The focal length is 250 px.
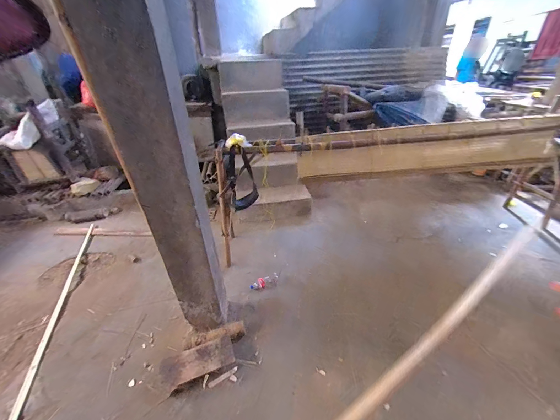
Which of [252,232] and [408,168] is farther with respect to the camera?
[252,232]

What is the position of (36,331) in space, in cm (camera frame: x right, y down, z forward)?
(-138.4, 68.9, 141.7)

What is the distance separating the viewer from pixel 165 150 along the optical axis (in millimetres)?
930

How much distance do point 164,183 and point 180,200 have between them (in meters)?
0.09

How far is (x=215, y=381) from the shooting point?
1204 millimetres

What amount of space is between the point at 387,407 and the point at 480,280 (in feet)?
3.43

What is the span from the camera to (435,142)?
176.2cm

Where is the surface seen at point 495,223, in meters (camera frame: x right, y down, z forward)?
(1.870, 0.119, 2.168)

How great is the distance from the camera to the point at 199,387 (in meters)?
1.18

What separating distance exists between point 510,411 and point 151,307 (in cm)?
191.9

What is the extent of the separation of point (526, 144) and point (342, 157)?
1.30 m

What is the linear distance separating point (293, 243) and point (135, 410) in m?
1.32

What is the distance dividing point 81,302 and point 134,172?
117.7 cm

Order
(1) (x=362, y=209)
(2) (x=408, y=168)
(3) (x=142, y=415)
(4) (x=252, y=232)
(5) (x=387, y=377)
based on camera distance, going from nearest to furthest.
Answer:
(5) (x=387, y=377) < (3) (x=142, y=415) < (2) (x=408, y=168) < (4) (x=252, y=232) < (1) (x=362, y=209)

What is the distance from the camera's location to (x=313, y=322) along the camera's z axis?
1.47 meters

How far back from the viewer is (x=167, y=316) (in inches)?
60.47

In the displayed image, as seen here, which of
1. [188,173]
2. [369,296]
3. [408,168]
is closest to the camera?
[188,173]

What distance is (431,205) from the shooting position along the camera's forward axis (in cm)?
235.8

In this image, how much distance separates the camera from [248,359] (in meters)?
1.31

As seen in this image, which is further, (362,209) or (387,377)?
(362,209)

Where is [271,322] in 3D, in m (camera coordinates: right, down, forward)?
(-0.050, 0.673, 1.492)

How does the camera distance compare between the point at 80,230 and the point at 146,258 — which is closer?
the point at 146,258

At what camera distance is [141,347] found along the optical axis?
1360 mm
